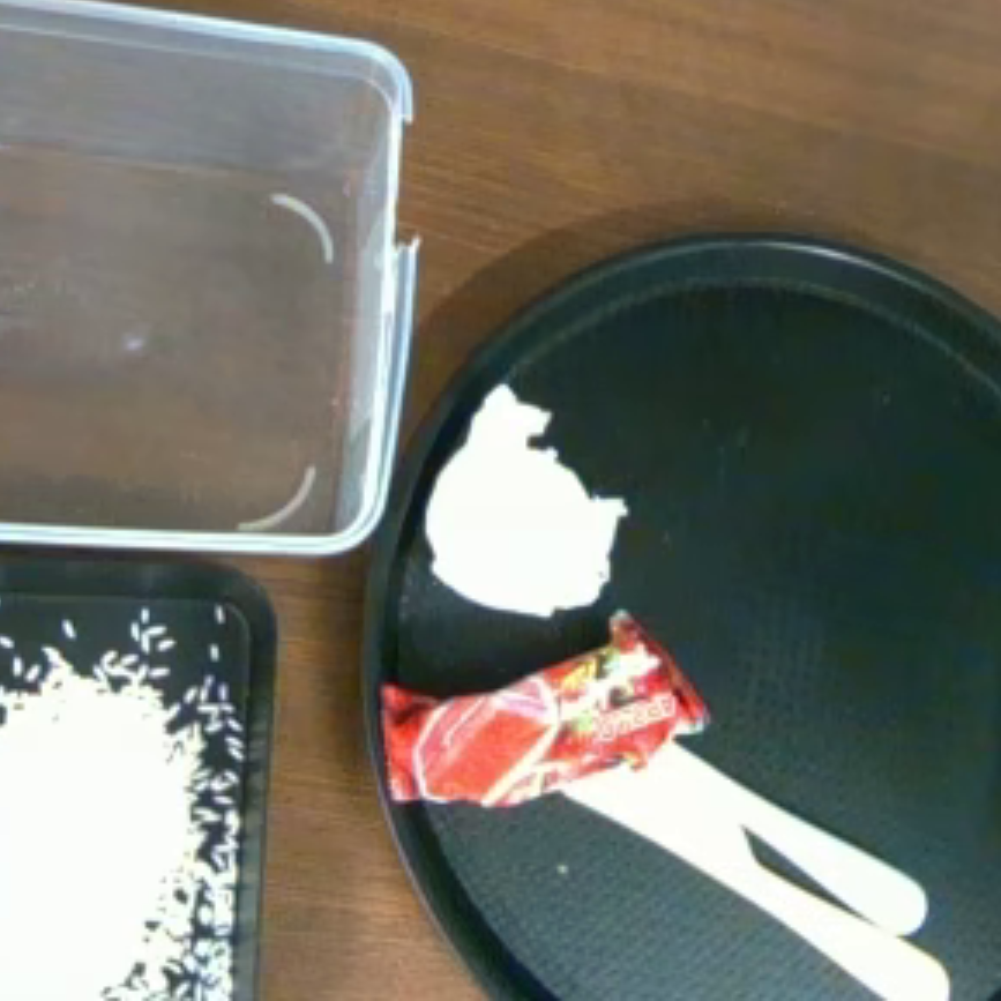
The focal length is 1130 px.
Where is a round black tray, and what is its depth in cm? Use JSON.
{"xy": [891, 562], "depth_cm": 50.2}
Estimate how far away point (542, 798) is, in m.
0.442
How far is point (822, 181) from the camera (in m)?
0.555
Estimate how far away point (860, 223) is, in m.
0.553
